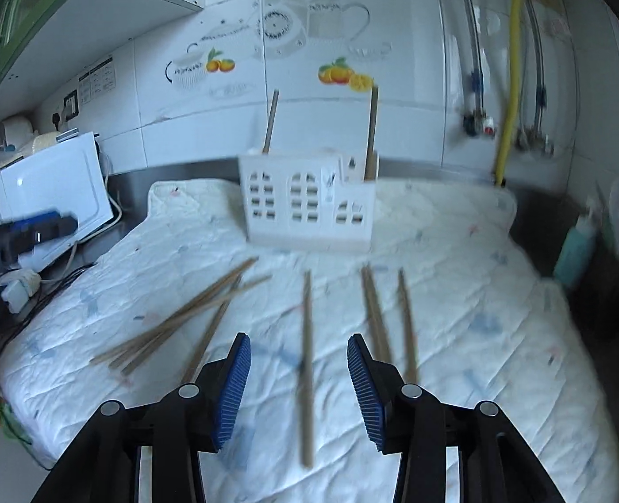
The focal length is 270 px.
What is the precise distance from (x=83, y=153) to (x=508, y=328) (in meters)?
0.842

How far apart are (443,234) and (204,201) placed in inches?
18.80

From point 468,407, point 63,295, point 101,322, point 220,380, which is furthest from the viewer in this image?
point 63,295

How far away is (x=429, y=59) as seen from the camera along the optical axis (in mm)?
362

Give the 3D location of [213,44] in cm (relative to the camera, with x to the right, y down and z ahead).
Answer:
(-18.3, -42.4, 40.7)

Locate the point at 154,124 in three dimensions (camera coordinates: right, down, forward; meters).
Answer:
(-0.356, -0.305, 0.514)

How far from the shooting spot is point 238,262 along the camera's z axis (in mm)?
378

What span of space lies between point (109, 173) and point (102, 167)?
3.1 cm

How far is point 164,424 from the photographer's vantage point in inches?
2.17

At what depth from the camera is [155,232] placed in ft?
1.598

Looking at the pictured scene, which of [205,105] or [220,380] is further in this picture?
[205,105]

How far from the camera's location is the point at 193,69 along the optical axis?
0.439m

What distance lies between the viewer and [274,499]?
122 millimetres

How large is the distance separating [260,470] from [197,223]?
46.2 centimetres

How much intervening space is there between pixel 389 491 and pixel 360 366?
0.402 feet

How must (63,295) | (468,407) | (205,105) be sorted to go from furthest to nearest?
(205,105)
(63,295)
(468,407)

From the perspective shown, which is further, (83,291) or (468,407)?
(83,291)

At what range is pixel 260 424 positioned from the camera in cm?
17.5

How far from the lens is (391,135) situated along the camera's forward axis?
453mm

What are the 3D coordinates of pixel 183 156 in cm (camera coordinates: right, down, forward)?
(-28.1, -22.0, 54.7)

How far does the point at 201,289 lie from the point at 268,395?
177 mm

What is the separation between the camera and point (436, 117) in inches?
16.35

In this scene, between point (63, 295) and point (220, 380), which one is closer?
point (220, 380)
